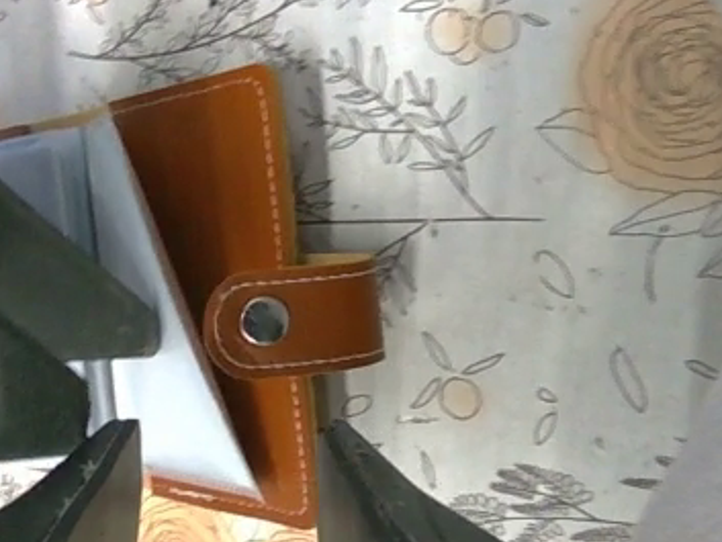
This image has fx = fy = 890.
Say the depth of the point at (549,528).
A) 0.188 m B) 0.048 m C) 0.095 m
A
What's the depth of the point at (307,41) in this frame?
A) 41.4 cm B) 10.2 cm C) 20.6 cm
C
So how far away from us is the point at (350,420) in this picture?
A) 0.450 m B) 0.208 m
B
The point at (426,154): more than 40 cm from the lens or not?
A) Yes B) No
B
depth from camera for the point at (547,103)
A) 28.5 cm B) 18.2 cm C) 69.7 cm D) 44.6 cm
B
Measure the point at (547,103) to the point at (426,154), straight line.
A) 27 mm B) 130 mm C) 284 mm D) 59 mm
A
